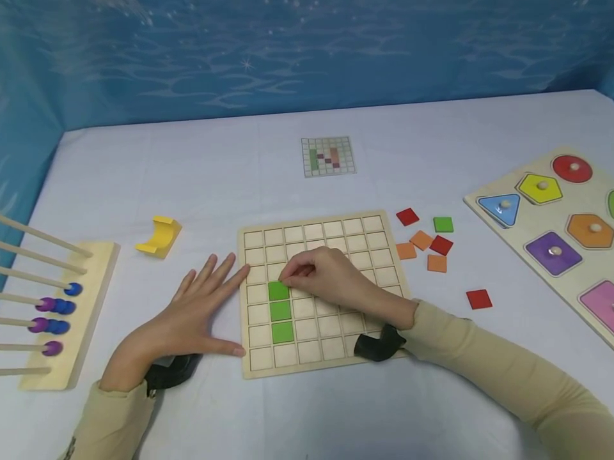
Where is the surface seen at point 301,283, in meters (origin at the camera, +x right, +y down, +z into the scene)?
(-0.006, 0.073, 0.375)

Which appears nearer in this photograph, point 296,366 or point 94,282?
point 296,366

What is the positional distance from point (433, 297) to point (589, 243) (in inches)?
9.34

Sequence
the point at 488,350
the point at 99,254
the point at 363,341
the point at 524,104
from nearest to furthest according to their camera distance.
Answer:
the point at 488,350 < the point at 363,341 < the point at 99,254 < the point at 524,104

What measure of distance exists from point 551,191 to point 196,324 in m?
0.539

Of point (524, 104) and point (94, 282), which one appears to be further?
point (524, 104)

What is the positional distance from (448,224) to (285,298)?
0.262m

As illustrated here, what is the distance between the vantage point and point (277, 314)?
400 mm

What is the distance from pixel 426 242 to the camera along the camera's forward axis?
428 millimetres

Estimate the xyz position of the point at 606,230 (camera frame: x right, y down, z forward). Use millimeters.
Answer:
(424, 1, 407)

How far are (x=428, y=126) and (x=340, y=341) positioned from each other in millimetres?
425

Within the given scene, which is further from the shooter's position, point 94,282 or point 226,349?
point 94,282

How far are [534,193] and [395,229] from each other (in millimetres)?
221

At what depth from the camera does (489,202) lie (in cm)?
44.1

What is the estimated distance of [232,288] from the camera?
41.2 centimetres

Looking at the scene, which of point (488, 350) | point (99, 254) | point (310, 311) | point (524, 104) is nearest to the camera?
point (488, 350)

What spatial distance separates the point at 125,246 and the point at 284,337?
284 mm

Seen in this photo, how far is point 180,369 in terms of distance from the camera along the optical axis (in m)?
0.356

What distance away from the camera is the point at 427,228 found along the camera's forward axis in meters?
0.437

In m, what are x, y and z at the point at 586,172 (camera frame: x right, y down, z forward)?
(0.434, -0.099, 0.448)

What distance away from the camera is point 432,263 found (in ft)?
1.354

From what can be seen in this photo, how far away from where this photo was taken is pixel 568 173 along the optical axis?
0.448m

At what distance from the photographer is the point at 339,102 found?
1.823 ft
